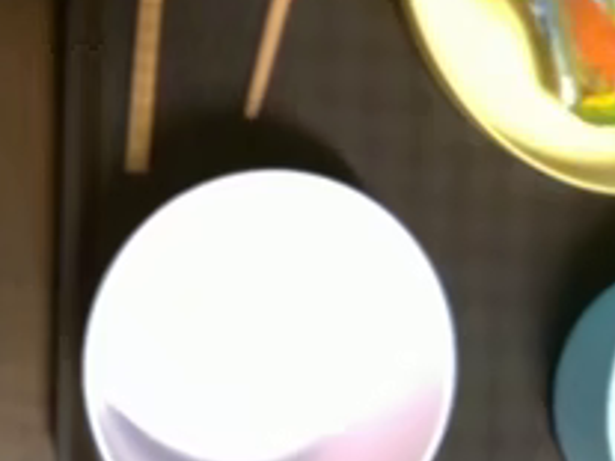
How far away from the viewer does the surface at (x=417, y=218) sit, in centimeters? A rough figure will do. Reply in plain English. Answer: I'd say 37 cm.
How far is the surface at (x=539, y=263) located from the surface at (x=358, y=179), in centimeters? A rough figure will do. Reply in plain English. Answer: Approximately 8 cm.
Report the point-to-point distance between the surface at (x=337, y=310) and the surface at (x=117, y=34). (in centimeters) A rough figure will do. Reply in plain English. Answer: Roughly 12 cm in a straight line.
